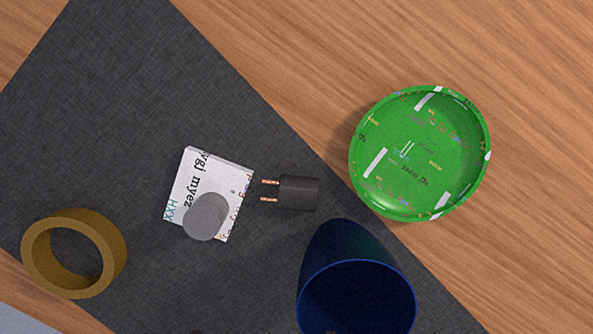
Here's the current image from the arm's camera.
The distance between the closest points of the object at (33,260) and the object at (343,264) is 20.1 centimetres.
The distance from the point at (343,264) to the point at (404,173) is 12.2 centimetres.
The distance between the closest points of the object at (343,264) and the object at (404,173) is 2.0 centimetres.
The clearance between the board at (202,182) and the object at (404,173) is 9.7 centimetres.
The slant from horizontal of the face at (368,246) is 86°.
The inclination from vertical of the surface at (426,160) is 90°.
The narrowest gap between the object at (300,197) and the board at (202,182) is 1.1 centimetres.
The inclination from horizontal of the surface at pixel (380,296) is 81°.
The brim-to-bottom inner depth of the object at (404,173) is 1.3 centimetres.
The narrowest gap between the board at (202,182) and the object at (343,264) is 8.1 centimetres.
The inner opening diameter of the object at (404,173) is 12.8 centimetres.
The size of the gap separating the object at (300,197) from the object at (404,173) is 3.1 centimetres.
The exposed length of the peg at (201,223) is 3.7 centimetres.
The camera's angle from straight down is 16°.
